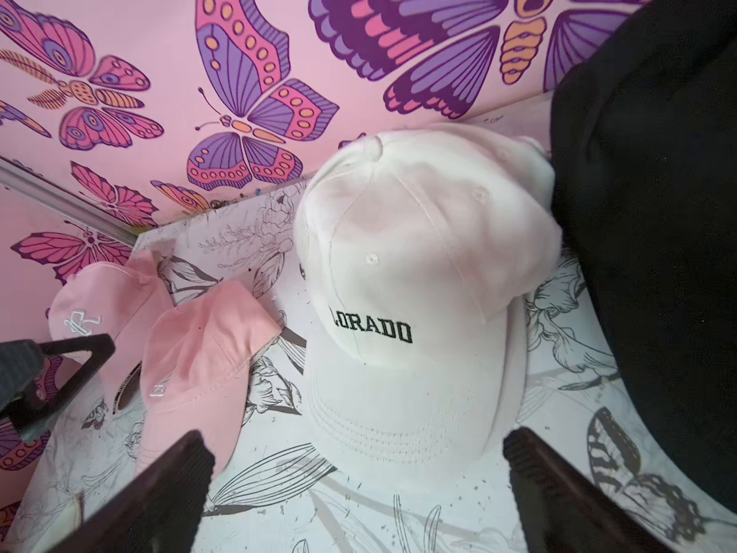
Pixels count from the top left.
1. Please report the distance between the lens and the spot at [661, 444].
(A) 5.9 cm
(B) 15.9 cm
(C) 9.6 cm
(B)
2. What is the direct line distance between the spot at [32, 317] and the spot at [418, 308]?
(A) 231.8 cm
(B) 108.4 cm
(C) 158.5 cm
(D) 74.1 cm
(D)
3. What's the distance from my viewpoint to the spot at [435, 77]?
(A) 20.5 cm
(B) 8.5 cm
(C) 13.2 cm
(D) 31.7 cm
(D)
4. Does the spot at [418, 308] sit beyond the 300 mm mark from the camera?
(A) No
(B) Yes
(A)
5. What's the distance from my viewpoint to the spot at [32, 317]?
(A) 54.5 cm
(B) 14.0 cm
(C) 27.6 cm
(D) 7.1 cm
(A)
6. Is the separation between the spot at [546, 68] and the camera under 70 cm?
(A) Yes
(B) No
(A)
